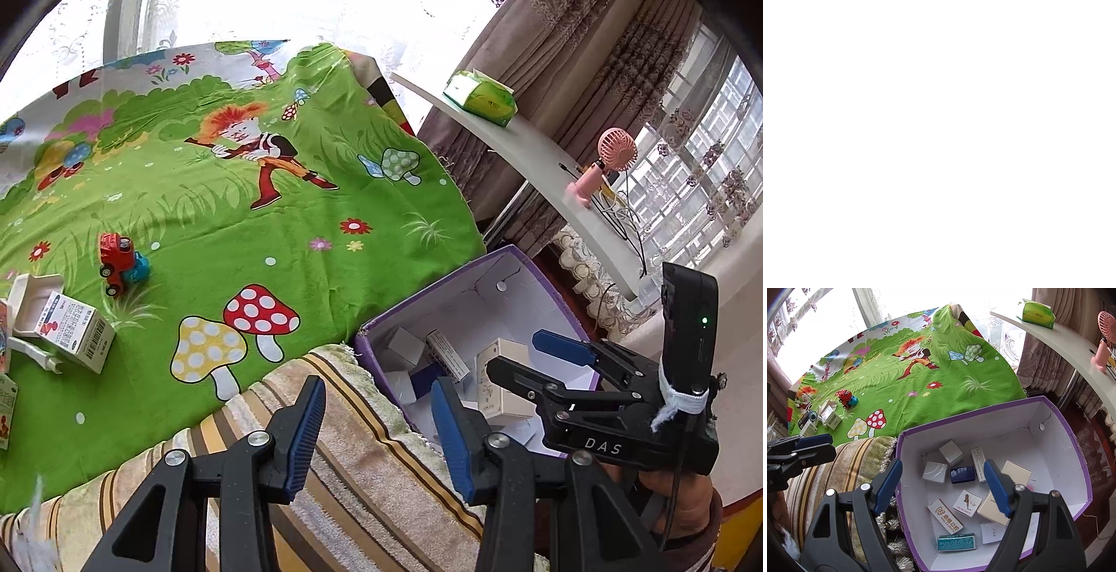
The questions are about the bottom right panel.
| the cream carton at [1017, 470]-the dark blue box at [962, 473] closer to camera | The cream carton. |
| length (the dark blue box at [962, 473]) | 4.9 cm. |
